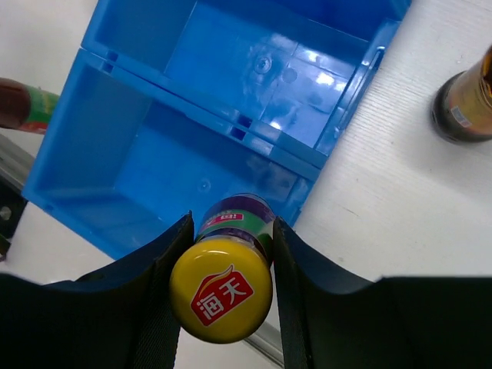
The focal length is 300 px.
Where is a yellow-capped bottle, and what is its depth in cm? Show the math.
Position in the image: (221, 290)
Endpoints: (173, 266), (269, 269)
Span in the image = √((269 − 173)² + (269 − 266)²) = 96 px
Actual span ≈ 3.1 cm
Depth = focal length × actual span ÷ span in the image = 300 × 3.1 ÷ 96 = 9.7 cm
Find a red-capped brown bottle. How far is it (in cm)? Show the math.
Position in the image: (26, 105)
Endpoints: (22, 130), (29, 86)
Span in the image = √((29 − 22)² + (130 − 86)²) = 45 px
Actual span ≈ 5.0 cm
Depth = focal length × actual span ÷ span in the image = 300 × 5.0 ÷ 45 = 33.3 cm
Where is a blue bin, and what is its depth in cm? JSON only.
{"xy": [195, 103], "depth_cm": 23.8}
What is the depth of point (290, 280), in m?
0.09
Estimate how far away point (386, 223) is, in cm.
30.6
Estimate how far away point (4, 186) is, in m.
0.43
